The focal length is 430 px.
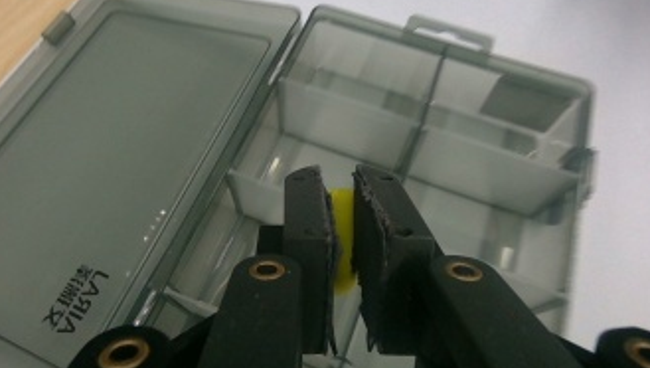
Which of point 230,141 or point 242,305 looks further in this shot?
point 230,141

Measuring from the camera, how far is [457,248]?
199 millimetres

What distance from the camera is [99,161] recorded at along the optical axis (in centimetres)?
20.4

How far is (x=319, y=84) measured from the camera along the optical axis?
0.23m

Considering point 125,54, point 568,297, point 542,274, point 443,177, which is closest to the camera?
point 568,297

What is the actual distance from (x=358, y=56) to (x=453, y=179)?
78 mm

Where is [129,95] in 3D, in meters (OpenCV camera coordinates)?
(-0.105, -0.047, 0.222)

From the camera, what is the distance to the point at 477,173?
0.19 metres

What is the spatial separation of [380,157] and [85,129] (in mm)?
150

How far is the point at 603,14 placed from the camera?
0.27 metres

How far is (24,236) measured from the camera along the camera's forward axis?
18.6 centimetres

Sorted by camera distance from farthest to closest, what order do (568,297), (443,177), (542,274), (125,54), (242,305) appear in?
(125,54), (443,177), (542,274), (568,297), (242,305)

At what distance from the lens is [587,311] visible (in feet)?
0.63

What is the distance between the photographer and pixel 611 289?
0.20 meters

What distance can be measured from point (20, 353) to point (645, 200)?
0.29 meters

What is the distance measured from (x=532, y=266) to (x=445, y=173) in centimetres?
5.3

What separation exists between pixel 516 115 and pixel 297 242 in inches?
6.90

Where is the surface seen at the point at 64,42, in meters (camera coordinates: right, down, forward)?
(-0.150, -0.081, 0.235)

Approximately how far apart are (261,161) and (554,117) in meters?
0.14

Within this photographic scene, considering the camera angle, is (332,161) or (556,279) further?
(332,161)

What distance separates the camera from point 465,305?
0.07 m

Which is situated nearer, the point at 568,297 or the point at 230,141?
the point at 568,297

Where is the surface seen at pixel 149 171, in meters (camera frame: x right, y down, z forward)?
(-0.085, -0.006, 0.202)
